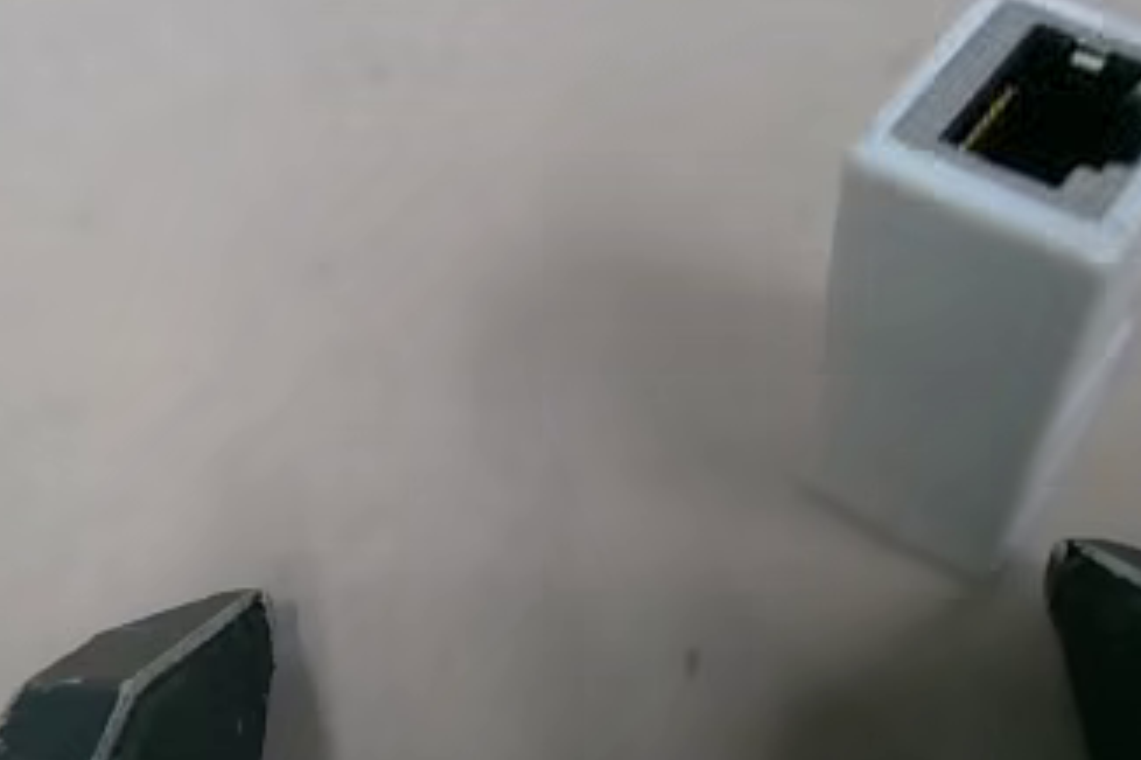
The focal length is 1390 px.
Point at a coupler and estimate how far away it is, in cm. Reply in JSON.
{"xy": [1013, 285], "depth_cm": 8.3}
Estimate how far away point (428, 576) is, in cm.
10.8
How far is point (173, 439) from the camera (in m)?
0.116
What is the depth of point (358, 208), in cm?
12.8
